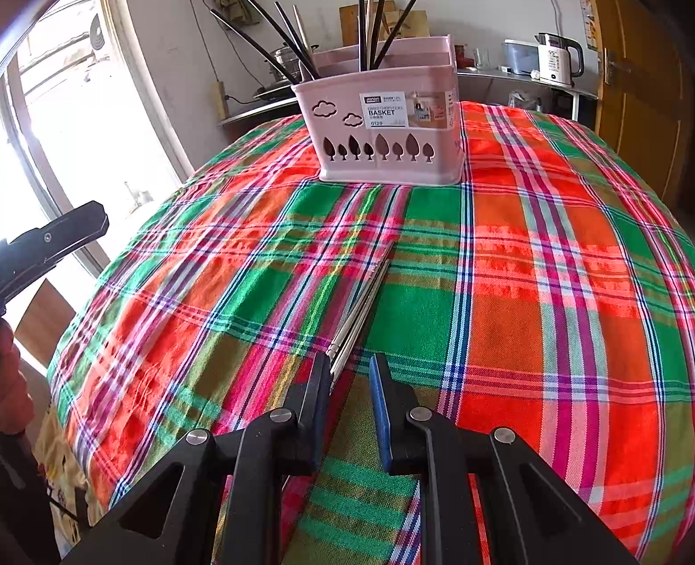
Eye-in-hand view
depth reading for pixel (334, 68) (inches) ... 8
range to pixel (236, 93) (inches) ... 48
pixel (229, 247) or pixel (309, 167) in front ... pixel (229, 247)
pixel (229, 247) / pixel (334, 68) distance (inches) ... 8
